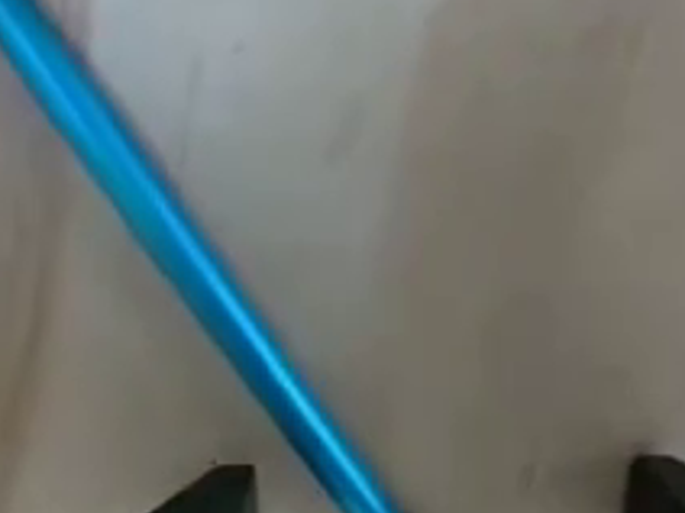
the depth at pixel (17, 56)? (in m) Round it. Roughly 0.10 m
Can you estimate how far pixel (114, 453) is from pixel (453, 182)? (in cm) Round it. Roughly 5 cm
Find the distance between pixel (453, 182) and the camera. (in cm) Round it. Roughly 10 cm
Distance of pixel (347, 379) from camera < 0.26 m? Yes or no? Yes
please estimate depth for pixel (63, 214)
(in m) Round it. Roughly 0.11 m
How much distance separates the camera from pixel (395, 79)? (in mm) Roughly 103 mm
